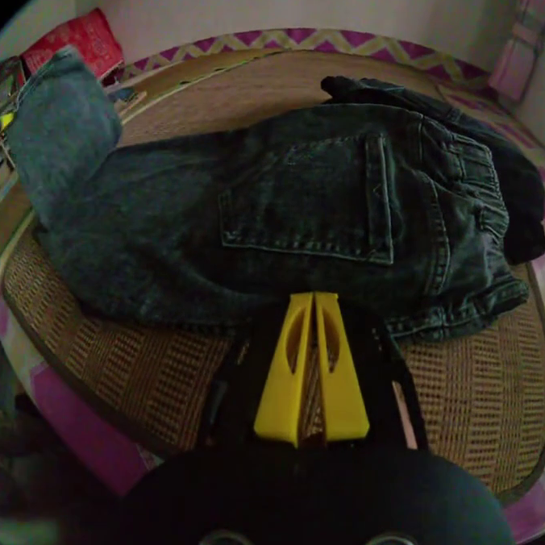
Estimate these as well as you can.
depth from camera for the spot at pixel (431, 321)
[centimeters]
17.1 cm.
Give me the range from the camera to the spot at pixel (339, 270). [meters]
0.203 m.
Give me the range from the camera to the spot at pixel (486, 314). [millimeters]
162 mm.
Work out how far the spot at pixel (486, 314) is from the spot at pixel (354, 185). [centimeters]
20.1 cm.
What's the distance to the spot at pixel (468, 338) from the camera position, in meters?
0.171 m.
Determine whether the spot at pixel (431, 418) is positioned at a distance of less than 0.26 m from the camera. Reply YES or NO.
YES.
